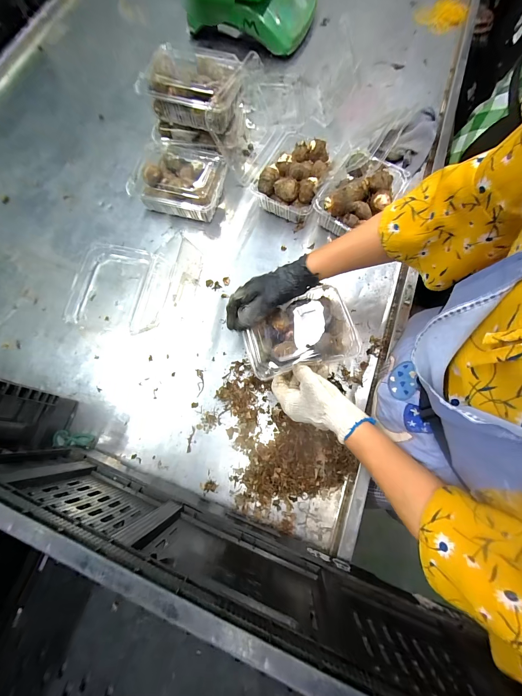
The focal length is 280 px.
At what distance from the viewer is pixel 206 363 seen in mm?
489

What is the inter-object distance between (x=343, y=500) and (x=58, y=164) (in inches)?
35.94

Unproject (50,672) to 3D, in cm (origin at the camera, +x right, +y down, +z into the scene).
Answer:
(-27.6, 42.6, 36.5)

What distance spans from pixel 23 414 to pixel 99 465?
12.3 cm

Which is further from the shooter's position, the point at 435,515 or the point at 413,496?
the point at 413,496

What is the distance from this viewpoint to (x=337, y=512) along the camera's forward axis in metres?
0.420

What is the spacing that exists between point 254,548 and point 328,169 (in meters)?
0.637

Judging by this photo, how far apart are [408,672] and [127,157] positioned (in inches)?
36.63

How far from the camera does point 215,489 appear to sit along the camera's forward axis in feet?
1.409

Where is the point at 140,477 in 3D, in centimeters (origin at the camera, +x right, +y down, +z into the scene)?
(-17.6, 18.9, 40.7)

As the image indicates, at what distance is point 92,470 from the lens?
0.381 meters

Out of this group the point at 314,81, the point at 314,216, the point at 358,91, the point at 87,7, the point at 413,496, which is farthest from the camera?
the point at 87,7

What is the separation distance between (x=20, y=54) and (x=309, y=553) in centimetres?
132.7

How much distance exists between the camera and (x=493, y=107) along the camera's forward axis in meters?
0.492

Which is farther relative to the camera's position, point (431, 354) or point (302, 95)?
point (302, 95)

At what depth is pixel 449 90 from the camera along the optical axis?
0.615m

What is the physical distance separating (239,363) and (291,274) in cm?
17.6

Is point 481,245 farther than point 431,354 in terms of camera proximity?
Yes

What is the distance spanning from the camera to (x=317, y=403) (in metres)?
0.365

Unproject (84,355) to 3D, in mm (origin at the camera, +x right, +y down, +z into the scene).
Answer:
(-316, 13, 497)

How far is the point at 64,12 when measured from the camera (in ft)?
2.665

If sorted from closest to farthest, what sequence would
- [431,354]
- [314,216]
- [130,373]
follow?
[431,354]
[130,373]
[314,216]

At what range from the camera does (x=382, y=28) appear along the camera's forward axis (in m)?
0.728
